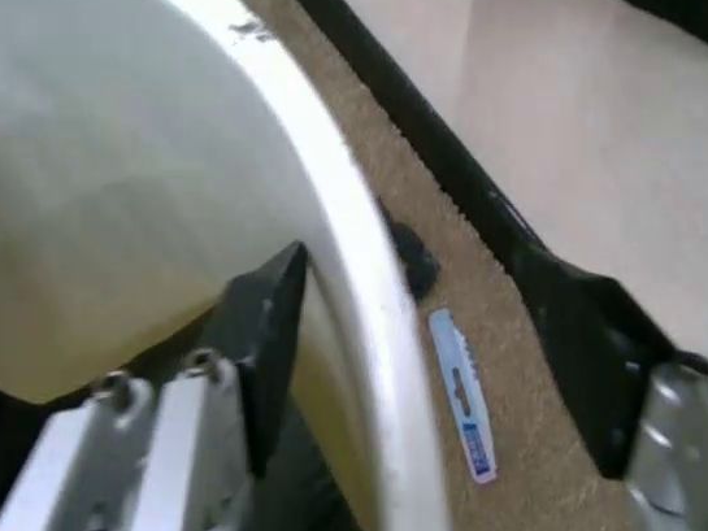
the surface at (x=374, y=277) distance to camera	0.09 meters
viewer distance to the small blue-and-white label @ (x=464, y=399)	0.34 meters
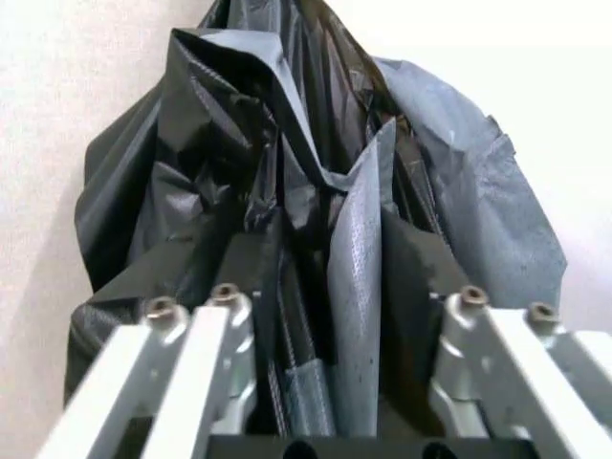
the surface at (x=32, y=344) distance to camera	0.25 meters
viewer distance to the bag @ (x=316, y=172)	0.15 meters
